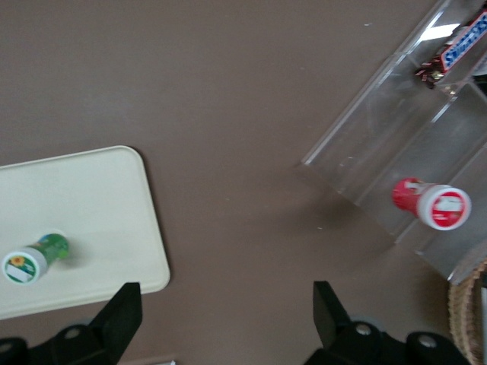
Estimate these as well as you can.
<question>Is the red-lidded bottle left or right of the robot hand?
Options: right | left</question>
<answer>right</answer>
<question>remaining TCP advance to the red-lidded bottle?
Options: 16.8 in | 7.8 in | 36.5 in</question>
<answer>7.8 in</answer>
